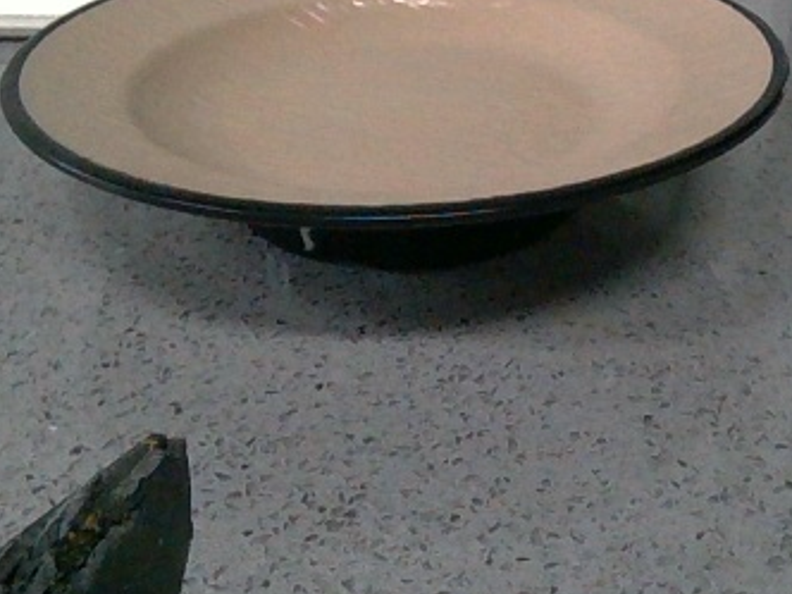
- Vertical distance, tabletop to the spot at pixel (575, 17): 3.8 cm
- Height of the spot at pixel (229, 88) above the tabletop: 2.3 cm
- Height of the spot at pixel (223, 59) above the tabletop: 2.9 cm
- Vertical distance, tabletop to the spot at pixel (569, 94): 2.2 cm
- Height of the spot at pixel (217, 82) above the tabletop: 2.5 cm
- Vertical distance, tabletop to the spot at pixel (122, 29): 4.4 cm
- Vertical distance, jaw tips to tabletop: 6.8 cm
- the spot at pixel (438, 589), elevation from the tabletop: 0.0 cm
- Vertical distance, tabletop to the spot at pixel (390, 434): 0.0 cm
